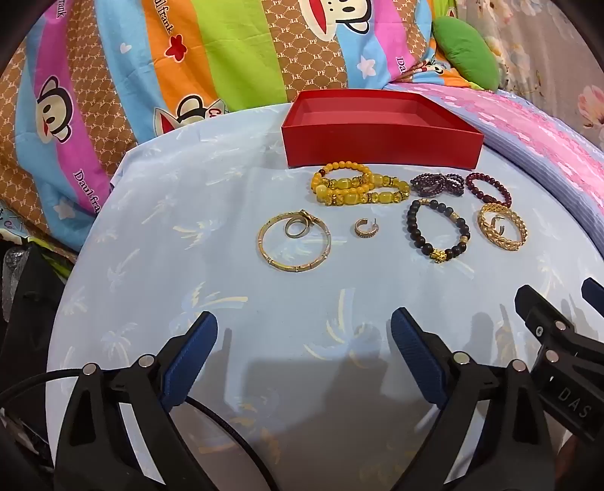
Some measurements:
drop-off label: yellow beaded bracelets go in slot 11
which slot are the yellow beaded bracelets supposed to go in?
they're supposed to go in slot 11.
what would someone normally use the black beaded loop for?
it's normally worn around the wrist as a bracelet.
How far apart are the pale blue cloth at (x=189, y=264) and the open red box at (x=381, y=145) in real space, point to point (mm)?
220 mm
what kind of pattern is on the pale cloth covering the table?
it has a faint print of palm trees on it.
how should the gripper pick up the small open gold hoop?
gently, by its edges, without squeezing hard
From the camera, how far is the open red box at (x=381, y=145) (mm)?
221 mm
